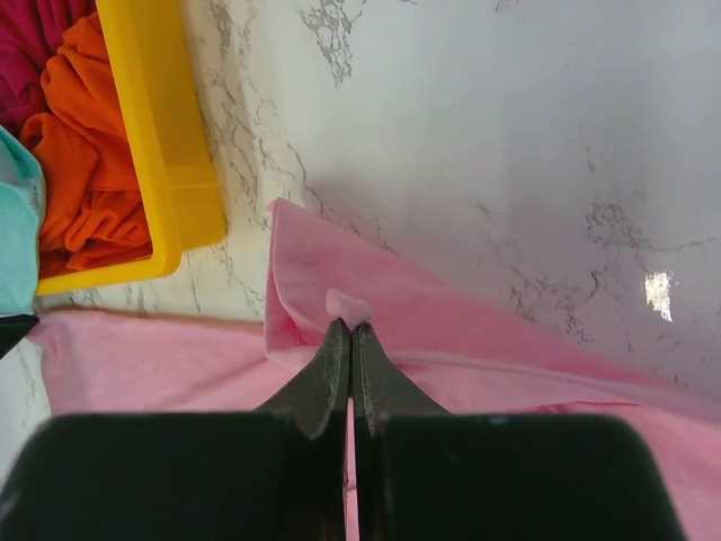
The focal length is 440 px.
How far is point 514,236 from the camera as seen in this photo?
0.21 metres

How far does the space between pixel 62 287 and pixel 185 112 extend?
0.510 feet

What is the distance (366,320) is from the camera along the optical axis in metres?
0.15

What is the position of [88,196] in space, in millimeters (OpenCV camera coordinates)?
(-174, -48, 282)

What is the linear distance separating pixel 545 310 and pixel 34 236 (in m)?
0.31

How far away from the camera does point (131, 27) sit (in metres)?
0.24

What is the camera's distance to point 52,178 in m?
0.27

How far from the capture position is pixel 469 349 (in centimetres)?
22.3

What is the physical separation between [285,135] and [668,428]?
0.25 meters

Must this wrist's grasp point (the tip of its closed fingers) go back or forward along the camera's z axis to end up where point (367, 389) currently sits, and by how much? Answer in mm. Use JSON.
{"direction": "back", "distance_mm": 60}

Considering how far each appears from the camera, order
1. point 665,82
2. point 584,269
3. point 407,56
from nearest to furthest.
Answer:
point 665,82 < point 584,269 < point 407,56

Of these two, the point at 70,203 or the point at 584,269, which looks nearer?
the point at 584,269

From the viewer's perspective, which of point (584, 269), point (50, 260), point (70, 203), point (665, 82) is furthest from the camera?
point (50, 260)

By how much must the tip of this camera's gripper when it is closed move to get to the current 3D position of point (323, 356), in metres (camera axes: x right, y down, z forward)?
(-0.007, 0.001, -0.039)

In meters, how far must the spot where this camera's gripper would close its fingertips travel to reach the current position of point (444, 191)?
0.11

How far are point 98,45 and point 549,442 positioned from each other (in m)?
0.31

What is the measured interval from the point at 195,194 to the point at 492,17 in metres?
0.19

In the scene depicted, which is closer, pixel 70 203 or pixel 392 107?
pixel 392 107

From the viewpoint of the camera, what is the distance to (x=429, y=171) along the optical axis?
225 millimetres

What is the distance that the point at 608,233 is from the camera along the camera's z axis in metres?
0.19

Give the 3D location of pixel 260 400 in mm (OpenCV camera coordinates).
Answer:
(-71, 93, 318)

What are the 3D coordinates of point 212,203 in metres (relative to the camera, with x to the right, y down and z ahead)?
(-0.096, -0.045, 0.288)

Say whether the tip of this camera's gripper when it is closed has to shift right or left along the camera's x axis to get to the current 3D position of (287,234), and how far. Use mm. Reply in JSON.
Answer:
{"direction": "left", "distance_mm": 35}

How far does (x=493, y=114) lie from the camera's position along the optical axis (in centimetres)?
20.4

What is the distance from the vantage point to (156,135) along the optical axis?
24.4 centimetres

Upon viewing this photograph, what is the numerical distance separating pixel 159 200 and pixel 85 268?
0.318 ft
